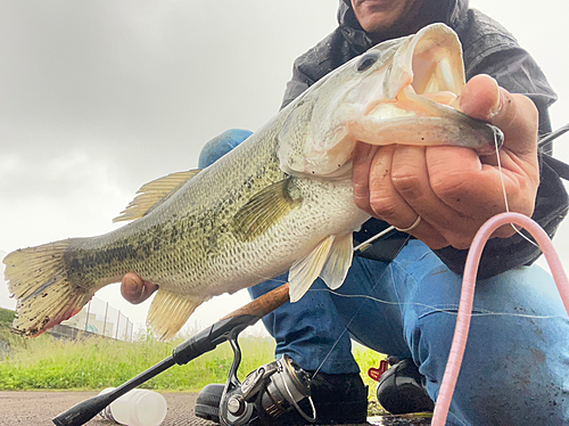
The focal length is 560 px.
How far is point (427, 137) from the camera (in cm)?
46.0
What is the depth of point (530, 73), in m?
0.654
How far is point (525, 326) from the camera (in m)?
0.627
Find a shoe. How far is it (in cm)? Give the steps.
Location: (404, 390)
Edges: (388, 369), (421, 411)
Apparent span = √((421 - 388)² + (411 - 369)²) = 53 px
Physical span ≈ 8.5 cm
Distance from the camera = focal length · physical span / apparent span = 560 · 8.5 / 53 = 89.8 cm
